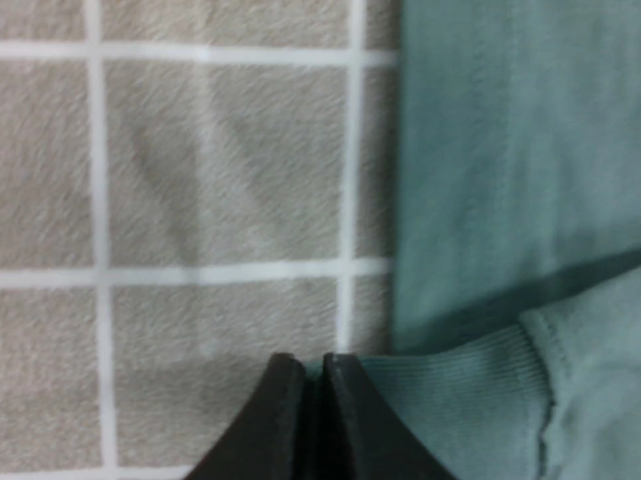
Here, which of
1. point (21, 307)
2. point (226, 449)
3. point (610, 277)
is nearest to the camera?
point (226, 449)

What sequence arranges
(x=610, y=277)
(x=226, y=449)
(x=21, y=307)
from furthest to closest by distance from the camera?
(x=610, y=277), (x=21, y=307), (x=226, y=449)

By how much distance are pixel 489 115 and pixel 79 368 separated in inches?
3.85

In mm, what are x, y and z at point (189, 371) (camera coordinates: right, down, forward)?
(-27, 27, 123)

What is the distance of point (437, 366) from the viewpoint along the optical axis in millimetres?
127

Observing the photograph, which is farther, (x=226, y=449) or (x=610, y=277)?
(x=610, y=277)

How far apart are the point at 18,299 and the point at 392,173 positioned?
0.078 meters

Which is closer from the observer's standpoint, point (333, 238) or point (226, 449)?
point (226, 449)

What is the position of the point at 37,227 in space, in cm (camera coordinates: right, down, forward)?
(-5.4, -0.2, 11.3)

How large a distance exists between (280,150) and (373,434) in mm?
59

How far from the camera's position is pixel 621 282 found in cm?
13.5

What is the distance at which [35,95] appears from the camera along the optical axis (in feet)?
0.359

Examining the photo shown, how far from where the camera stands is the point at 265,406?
0.303 ft

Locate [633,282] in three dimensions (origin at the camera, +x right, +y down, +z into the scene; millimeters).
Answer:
(69, 9, 136)

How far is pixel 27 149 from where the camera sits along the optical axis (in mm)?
111

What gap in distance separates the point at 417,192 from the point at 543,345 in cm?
4.1

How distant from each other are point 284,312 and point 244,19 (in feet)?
0.191

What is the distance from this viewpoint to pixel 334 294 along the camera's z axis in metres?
0.126

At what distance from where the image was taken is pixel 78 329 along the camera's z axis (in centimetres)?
11.8

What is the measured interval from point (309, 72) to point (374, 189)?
0.027m

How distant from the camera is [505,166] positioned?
5.07 inches

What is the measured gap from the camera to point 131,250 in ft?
0.384
